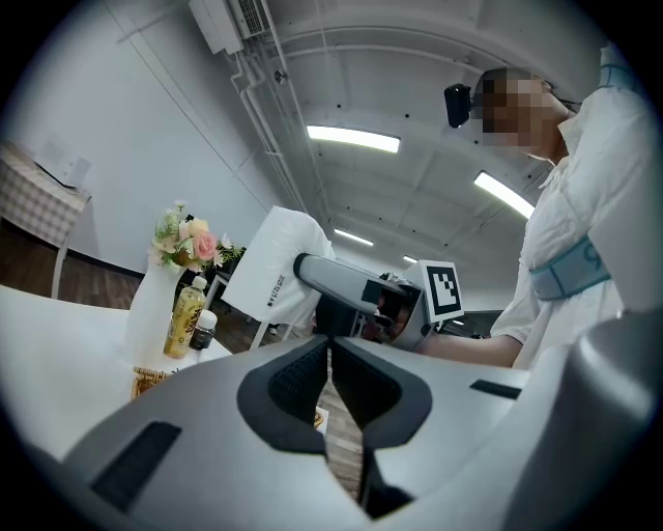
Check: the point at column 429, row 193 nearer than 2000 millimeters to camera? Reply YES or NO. NO
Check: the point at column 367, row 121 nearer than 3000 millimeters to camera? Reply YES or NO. YES
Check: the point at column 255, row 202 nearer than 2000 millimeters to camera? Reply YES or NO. NO
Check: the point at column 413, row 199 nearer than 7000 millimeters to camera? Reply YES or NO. YES
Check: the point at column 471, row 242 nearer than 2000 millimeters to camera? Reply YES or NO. NO
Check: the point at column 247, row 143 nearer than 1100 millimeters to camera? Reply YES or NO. NO
